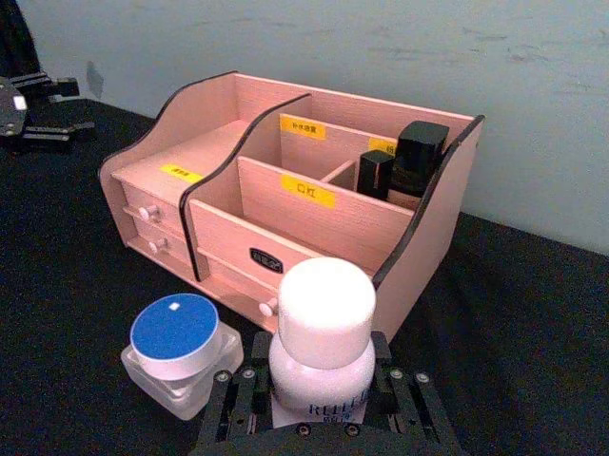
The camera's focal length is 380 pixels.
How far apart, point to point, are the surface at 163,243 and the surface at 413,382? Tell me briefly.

I get 278 millimeters.

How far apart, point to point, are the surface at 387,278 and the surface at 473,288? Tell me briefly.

I get 160 millimeters.

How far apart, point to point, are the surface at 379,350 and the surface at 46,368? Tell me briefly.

I get 257 millimeters.

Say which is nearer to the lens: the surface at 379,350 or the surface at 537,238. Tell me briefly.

It's the surface at 379,350.

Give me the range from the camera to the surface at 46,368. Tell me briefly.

Depth: 272 millimeters.

